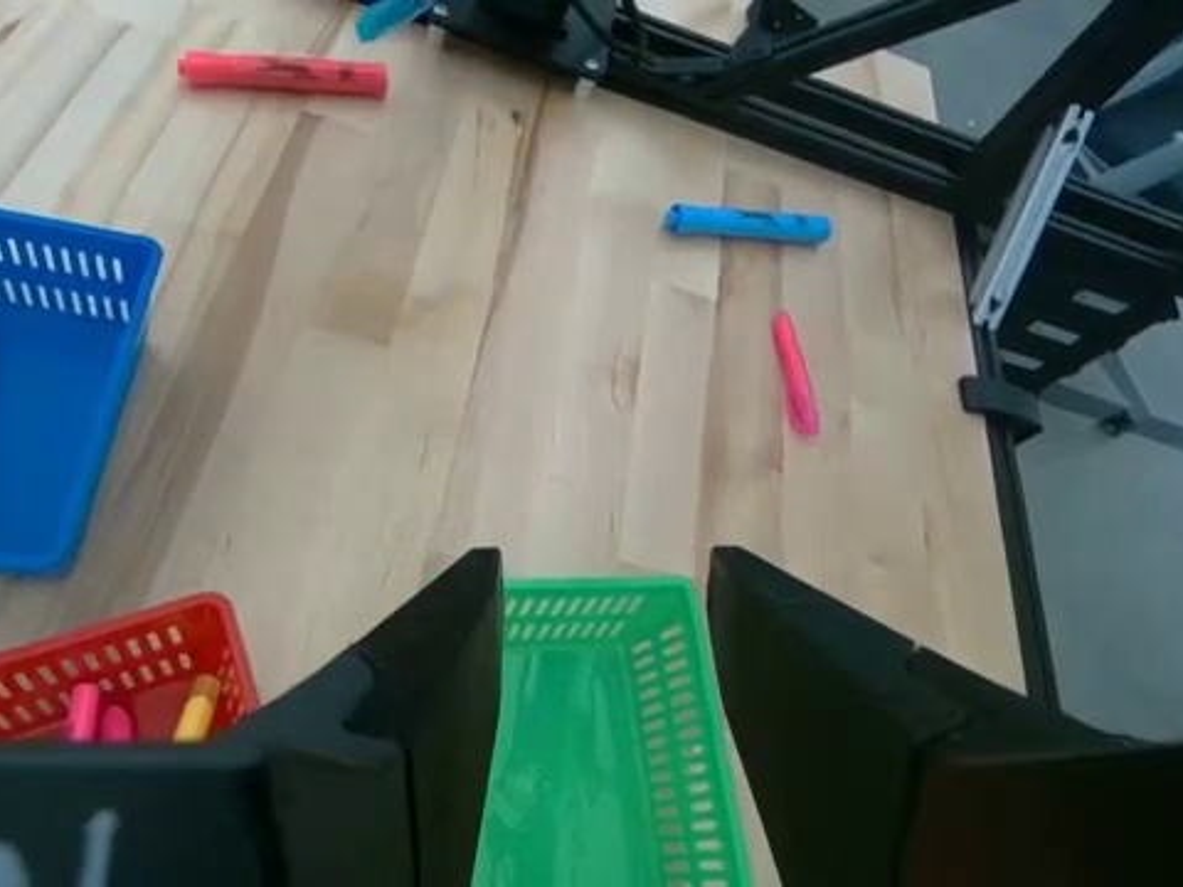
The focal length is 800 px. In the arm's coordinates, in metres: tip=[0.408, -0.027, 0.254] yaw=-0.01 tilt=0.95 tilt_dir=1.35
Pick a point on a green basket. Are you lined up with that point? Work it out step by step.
Green basket: pixel (612, 811)
Spot straight below the gripper: (392, 832)
Error right in the image ~ 0.093 m
Error up in the image ~ 0.011 m
Image right, in the arm's axes = (cos(yaw), sin(yaw)) = (cos(-0.01), sin(-0.01)) = (1.000, -0.010)
Image up, in the arm's axes = (-sin(yaw), cos(yaw)) = (0.010, 1.000)
Move = error right * image right + error up * image up = 0.093 * (1.000, -0.010) + 0.011 * (0.010, 1.000) = (0.093, 0.010) m
New position = tip + move = (0.408, -0.027) + (0.093, 0.010) = (0.501, -0.017) m
Distance to move = sqrt(0.093**2 + 0.010**2) = 0.094 m
Lined up (within 0.02 m)? 0.094 >= 0.02, so no
